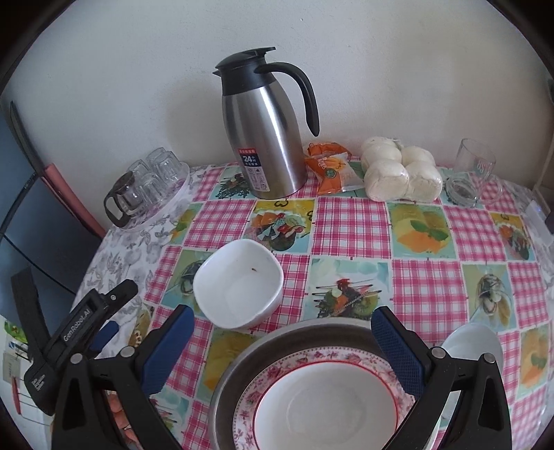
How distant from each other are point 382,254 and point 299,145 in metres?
0.240

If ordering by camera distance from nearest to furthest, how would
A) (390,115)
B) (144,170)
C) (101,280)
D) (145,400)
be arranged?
1. (145,400)
2. (390,115)
3. (101,280)
4. (144,170)

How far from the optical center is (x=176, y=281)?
348mm

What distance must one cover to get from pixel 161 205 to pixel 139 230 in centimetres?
9.0

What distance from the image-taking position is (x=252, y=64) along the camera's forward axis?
0.227 m

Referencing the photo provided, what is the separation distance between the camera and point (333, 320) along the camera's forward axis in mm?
199

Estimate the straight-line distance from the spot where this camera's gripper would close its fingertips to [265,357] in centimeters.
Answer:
10.4

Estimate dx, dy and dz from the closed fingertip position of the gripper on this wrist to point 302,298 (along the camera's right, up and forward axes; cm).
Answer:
(2.8, -3.9, 15.5)

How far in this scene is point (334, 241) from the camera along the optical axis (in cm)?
32.3

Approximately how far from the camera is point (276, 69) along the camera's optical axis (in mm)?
231

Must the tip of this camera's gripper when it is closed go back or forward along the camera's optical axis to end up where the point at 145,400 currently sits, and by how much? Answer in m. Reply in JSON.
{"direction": "back", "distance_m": 0.087}

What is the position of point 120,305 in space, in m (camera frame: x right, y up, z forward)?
(-0.148, -0.057, 0.149)

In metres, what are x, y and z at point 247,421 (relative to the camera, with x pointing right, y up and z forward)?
(-0.035, -0.186, 0.162)

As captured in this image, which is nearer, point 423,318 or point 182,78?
point 423,318

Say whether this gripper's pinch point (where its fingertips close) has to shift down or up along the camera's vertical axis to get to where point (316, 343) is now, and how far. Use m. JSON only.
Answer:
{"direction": "down", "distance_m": 0.062}

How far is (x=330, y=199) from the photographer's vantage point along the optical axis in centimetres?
37.6

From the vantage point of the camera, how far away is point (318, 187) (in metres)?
0.370

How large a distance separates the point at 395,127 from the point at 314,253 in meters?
0.349

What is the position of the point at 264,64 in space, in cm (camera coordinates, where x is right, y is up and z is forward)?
(-2.5, 26.6, 23.1)

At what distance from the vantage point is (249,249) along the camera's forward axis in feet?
0.946

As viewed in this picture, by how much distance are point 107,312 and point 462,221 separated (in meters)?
0.512

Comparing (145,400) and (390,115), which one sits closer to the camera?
(145,400)

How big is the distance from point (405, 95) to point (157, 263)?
627 millimetres

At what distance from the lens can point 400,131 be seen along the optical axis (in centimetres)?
37.8

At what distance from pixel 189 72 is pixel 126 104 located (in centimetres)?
26.3

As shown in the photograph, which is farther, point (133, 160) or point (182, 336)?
point (133, 160)

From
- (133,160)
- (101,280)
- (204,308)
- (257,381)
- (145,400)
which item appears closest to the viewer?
(145,400)
